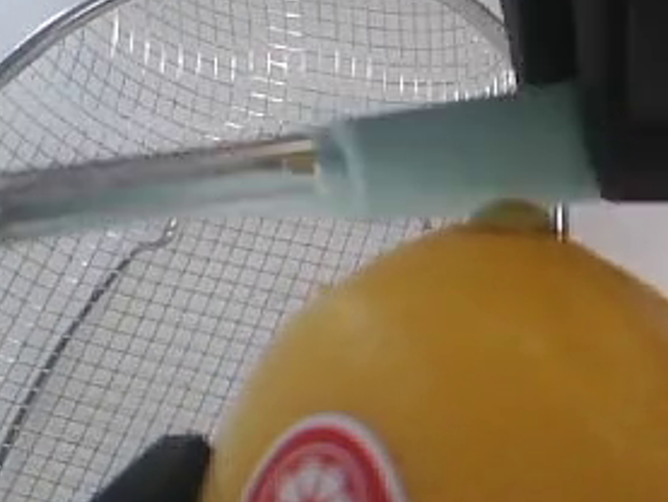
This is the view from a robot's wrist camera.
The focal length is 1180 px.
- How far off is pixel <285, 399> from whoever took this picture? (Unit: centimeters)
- 10.0 cm.
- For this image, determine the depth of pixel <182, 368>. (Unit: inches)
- 15.7 in.
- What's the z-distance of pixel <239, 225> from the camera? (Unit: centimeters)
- 42.1 cm.
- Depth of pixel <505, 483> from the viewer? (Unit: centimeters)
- 8.8 cm.
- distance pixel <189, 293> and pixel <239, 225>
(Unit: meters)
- 0.029 m.
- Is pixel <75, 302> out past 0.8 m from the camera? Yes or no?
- No.
